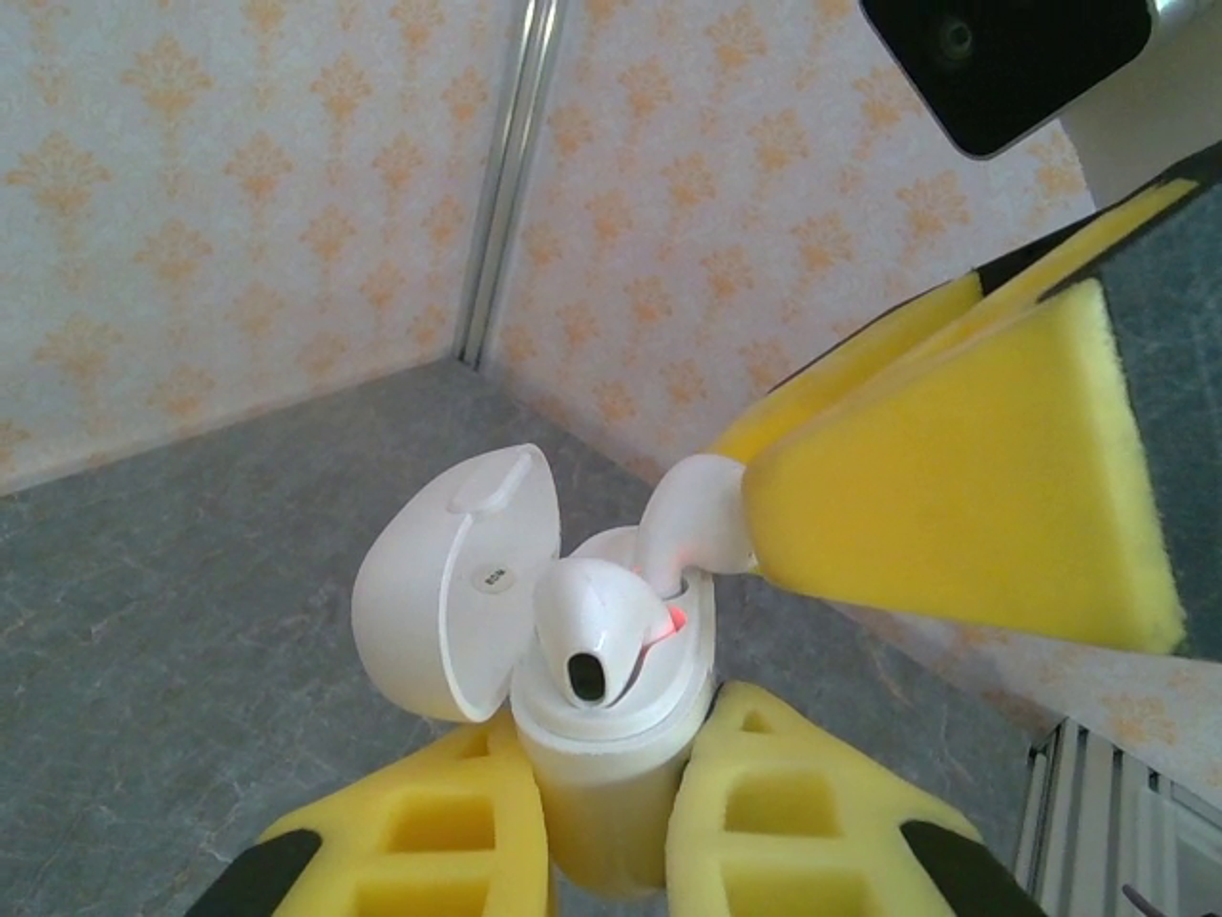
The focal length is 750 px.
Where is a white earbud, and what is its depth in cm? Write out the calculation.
Location: (600, 612)
Edge pixels: (537, 584), (636, 665)
Span in the image = sqrt((636 - 537)^2 + (665 - 584)^2) = 128 px
Actual span: about 1.3 cm
Distance from the camera = focal length * actual span / span in the image = 750 * 1.3 / 128 = 7.6 cm
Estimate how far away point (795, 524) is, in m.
0.081
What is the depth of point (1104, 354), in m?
0.067
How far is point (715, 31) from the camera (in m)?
0.646
